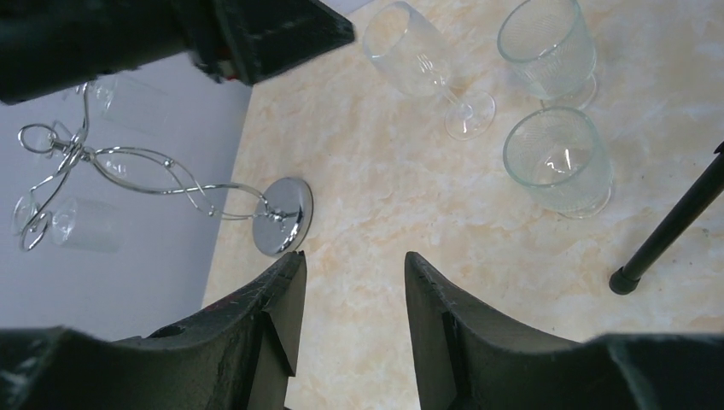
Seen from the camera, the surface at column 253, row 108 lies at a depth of 34.5 in.
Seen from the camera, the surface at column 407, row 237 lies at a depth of 18.9 in.
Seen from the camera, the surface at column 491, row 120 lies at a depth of 17.7 in.
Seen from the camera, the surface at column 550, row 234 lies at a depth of 14.5 in.
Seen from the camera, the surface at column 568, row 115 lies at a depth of 11.0 in.
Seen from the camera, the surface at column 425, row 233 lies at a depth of 18.3 in.
